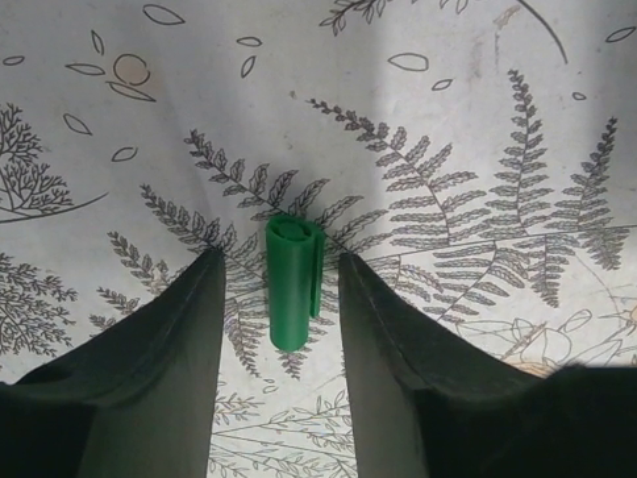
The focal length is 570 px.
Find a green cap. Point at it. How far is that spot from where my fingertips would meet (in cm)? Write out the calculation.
Where the fingertips would meet: at (283, 261), depth ≈ 14.9 cm
Green cap: at (295, 236), depth ≈ 13.8 cm
Forward = object depth - fingertip depth = 13.8 - 14.9 = -1.1 cm
Right of the fingertips ≈ 0.3 cm
Down from the fingertips ≈ -0.7 cm
Distance = √(forward² + right² + down²) = √((-1.1)² + 0.3² + (-0.7)²) = 1.3 cm
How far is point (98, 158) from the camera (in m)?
0.132
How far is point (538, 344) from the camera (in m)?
0.173
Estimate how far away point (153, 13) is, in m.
0.112
